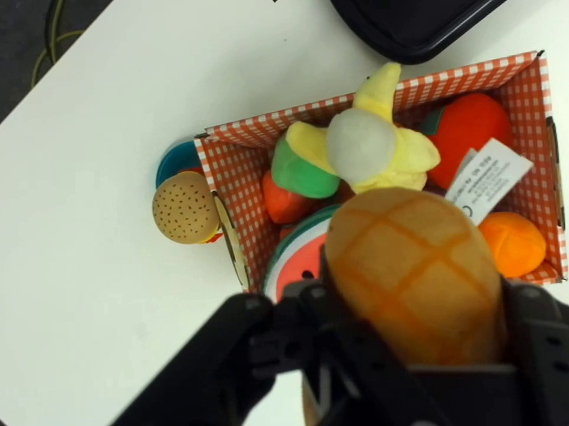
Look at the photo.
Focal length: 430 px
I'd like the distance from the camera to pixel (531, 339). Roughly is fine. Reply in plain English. 9cm.
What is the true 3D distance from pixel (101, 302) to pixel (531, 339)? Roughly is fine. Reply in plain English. Somewhere around 53cm.
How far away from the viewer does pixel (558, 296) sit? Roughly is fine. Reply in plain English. Estimated at 44cm.
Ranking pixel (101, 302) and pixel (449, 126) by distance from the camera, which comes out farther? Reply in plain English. The farther one is pixel (101, 302).
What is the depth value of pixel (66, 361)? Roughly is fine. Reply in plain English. 57cm.
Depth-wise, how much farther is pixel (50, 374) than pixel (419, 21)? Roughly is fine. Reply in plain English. I'd say 20cm.
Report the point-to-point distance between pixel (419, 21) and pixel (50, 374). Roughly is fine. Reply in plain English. Around 60cm.
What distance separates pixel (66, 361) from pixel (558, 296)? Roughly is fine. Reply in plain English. It comes to 59cm.
